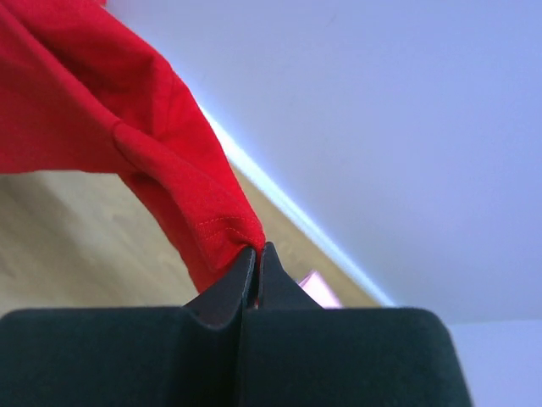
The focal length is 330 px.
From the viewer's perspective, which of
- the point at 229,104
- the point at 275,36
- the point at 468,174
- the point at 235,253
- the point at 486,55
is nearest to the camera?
the point at 235,253

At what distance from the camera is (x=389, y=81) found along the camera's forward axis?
421 millimetres

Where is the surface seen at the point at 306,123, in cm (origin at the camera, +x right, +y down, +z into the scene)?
(5.4, -13.4, 54.3)

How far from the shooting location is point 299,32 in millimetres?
450

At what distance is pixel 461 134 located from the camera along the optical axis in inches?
16.12

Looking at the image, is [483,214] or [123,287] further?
[123,287]

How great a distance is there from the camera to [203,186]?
0.453 feet

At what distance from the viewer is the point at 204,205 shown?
0.445 feet

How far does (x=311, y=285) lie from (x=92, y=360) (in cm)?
50.9

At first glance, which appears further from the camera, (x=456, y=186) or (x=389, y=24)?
(x=456, y=186)

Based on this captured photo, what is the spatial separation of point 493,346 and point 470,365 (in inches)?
1.92

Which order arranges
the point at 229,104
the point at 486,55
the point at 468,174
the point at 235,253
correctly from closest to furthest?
the point at 235,253 < the point at 486,55 < the point at 468,174 < the point at 229,104

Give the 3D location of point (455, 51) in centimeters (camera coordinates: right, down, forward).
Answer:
(19.8, -16.7, 35.8)

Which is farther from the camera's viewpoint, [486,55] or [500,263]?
[500,263]

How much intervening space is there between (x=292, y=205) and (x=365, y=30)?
0.363m

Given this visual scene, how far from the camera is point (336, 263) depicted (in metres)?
0.681

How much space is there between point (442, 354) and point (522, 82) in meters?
0.417

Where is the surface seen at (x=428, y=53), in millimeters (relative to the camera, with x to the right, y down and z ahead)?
(176, -172, 375)

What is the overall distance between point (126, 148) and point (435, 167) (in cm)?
43.1

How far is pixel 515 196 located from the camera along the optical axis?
0.417 meters

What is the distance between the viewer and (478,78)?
36.1 cm

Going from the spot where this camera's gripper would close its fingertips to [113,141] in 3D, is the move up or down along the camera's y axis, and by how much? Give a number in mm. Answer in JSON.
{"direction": "up", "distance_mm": 46}

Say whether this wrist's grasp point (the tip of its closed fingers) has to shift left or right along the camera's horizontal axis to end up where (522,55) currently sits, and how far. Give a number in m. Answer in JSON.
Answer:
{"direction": "right", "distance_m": 0.253}

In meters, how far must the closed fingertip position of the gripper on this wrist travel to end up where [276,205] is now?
0.520

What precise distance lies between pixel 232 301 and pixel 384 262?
0.614 meters

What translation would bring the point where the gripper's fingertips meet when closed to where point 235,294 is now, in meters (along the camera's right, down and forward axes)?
(-0.004, 0.004, -0.061)

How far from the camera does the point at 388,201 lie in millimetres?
546
